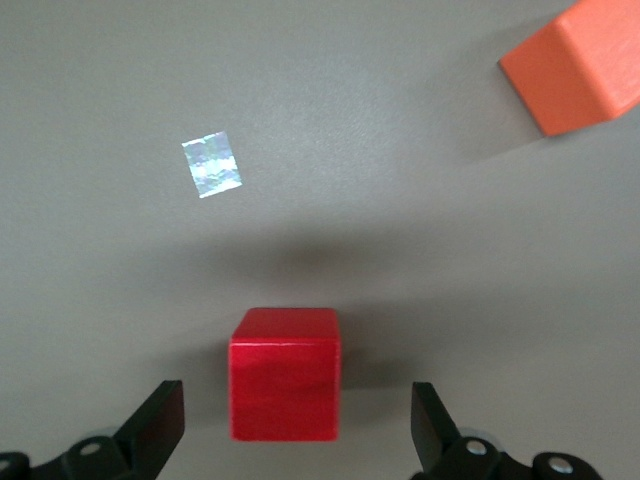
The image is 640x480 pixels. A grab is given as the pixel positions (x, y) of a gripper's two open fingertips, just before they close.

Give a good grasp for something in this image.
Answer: [[219, 360], [358, 360]]

